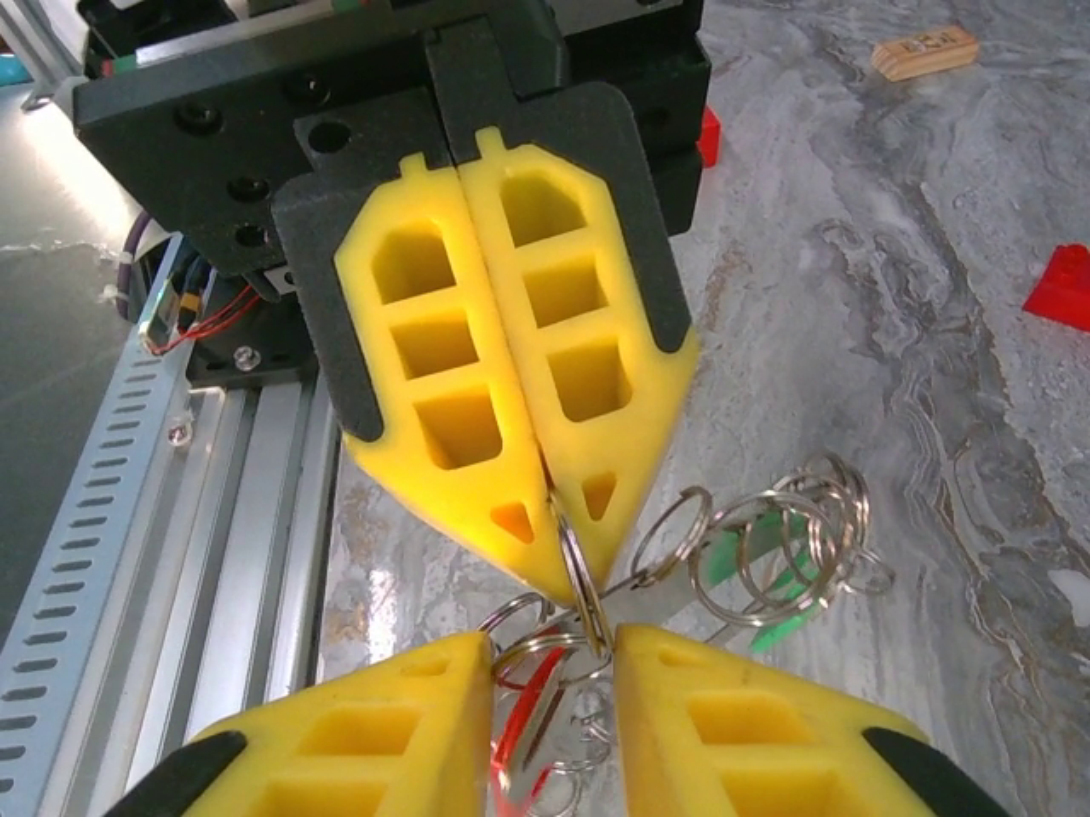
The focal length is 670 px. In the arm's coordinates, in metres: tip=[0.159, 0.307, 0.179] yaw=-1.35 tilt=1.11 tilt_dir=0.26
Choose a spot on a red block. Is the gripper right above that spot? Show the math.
Red block: at (1061, 293)
Where the gripper would land: below the picture
Gap right in the picture ≈ 0.233 m
Gap up in the picture ≈ 0.204 m
Picture right, in the arm's axes = (cos(yaw), sin(yaw)) = (cos(-1.35), sin(-1.35)) = (0.219, -0.976)
Picture up, in the arm's axes = (-sin(yaw), cos(yaw)) = (0.976, 0.219)
Move = gap right × picture right + gap up × picture up = 0.233 × (0.219, -0.976) + 0.204 × (0.976, 0.219) = (0.250, -0.183) m
New position = tip + move = (0.159, 0.307) + (0.250, -0.183) = (0.409, 0.124) m
Distance to move = √(0.250² + (-0.183)²) = 0.310 m
Lined up (within 0.02 m)? 0.310 ≥ 0.02, so no
